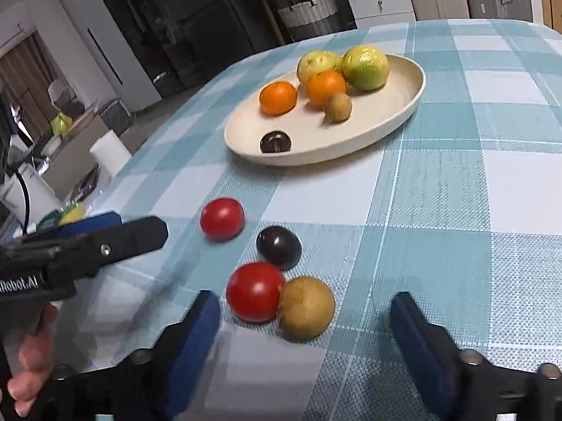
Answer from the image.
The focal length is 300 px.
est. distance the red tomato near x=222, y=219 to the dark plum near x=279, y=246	5 centimeters
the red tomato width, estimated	3 centimeters
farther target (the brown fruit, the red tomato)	the red tomato
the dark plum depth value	16 centimeters
